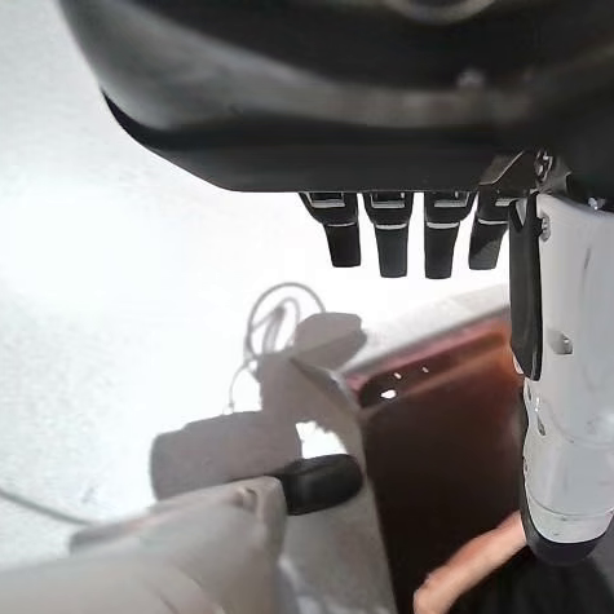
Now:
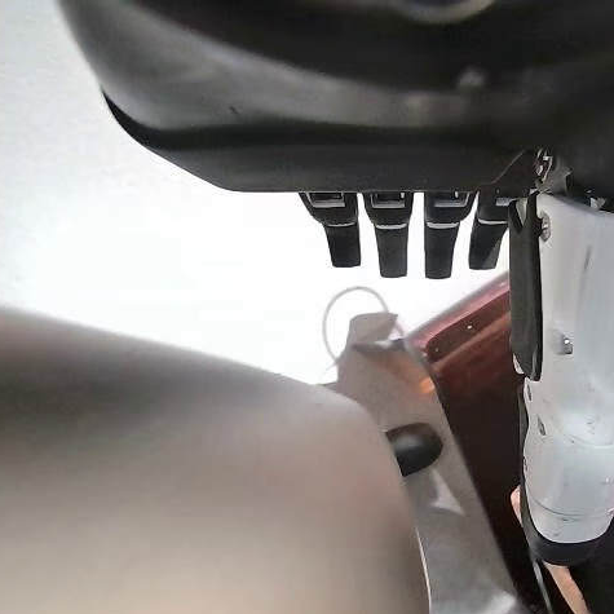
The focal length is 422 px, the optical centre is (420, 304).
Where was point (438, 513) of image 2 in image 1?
[342, 558]
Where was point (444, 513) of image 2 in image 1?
[347, 559]
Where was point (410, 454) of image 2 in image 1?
[325, 488]
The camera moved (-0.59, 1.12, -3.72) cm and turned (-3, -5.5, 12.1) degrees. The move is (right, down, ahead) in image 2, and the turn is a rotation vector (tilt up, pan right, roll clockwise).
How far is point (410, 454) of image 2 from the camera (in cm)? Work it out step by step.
Match in image 1: (325, 488)
Lens distortion: small
Corrected for the turn = (325, 488) rotated by (3, 5.5, -12.1) degrees = (405, 471)
Shift in y = 471 - 454 = 17 px
Pixels from centre = 471 - 304 = 167 px
Depth = (focal length * move down - pixels from centre * move ahead) / shift = (422 * 1.12 - 167 * (-3.72)) / 17 = (472.64 - (-621.24)) / 17 = 1093.88 / 17 = 64.3 cm
